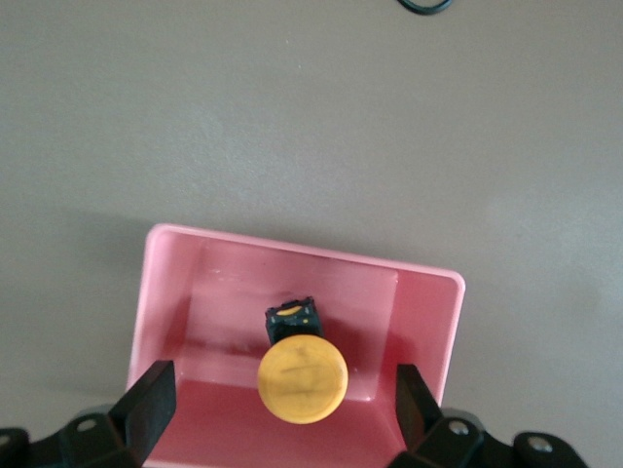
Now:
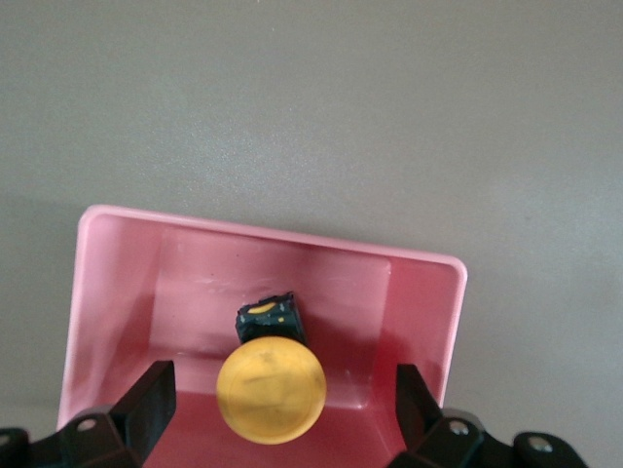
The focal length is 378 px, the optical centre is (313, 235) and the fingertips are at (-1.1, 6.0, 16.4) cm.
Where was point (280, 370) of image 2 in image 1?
[311, 362]
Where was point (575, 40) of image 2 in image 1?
[563, 80]
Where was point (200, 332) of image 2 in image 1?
[229, 330]
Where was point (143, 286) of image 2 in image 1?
[184, 289]
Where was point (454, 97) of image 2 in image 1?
[455, 129]
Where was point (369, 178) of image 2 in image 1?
[380, 198]
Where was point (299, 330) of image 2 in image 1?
[320, 329]
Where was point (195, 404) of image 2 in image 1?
[224, 393]
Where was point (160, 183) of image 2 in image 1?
[197, 199]
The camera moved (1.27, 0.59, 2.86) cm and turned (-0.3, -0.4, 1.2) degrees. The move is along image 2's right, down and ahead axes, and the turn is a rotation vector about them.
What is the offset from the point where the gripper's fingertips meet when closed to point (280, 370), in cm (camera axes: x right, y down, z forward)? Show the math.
Same point in image 1: (311, 362)
Lens distortion: small
Without the rotation = (311, 362) rotated by (0.3, 0.4, -1.2) degrees = (316, 360)
Disparity in x = 316 - 280 = 36 px
Pixels from centre = 316 - 313 = 3 px
Depth = (focal length × move right - pixels from centre × move ahead) / disparity = (378 × 1.27 - 3 × 2.86) / 36 = (480.06 - 8.58) / 36 = 471.48 / 36 = 13.1 cm
Right of the camera = (x - centre x) × depth / focal length = (280 - 313) × 13.1 / 378 = -1.1 cm
Down from the camera = (y - centre y) × depth / focal length = (370 - 235) × 13.1 / 378 = 4.7 cm
From the fingertips = (right, down, depth) - fingertips = (-1.1, 4.7, 13.1) - (-1.1, 6.0, 16.4) = (0.0, -1.3, -3.3) cm
Between the fingers? maybe
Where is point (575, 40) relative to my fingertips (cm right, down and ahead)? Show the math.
Same point in image 1: (563, 80)
Lens distortion: small
Without the rotation = (563, 80) rotated by (0.3, 0.4, -1.2) degrees = (564, 72)
Disparity in y = 72 - 40 = 32 px
Pixels from centre = 72 - 235 = -163 px
Depth = (focal length × move down - pixels from centre × move ahead) / disparity = (378 × 0.59 - (-163) × 2.86) / 32 = (223.02 - (-466.18)) / 32 = 689.2 / 32 = 21.5 cm
Right of the camera ≈ 15.1 cm
Down from the camera ≈ -11.2 cm
From the fingertips = (right, down, depth) - fingertips = (15.1, -11.2, 21.5) - (-1.1, 6.0, 16.4) = (16.2, -17.2, 5.1) cm
Between the fingers? no
